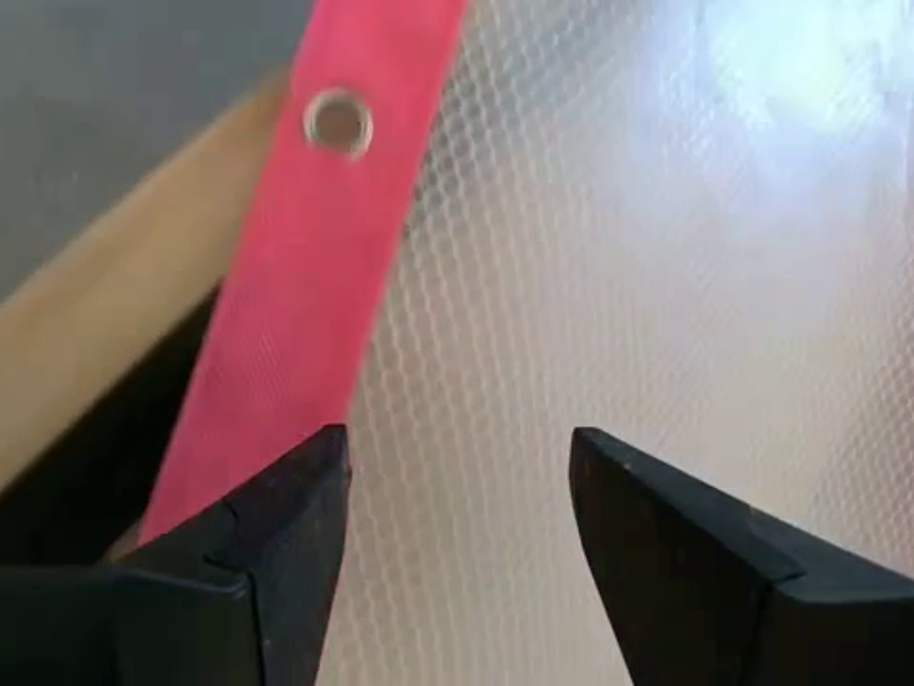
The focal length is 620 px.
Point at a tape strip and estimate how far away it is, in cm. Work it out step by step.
Location: (273, 382)
Edge pixels: (238, 250), (379, 297)
Size in pixels = sqrt((379 - 238)^2 + (297 - 250)^2) = 149 px
Physical size: about 2.8 cm
Distance from the camera = focal length * physical size / size in pixels = 620 * 2.8 / 149 = 11.7 cm
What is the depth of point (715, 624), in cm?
6.1
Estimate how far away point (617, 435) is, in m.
0.156
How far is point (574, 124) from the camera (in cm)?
15.2
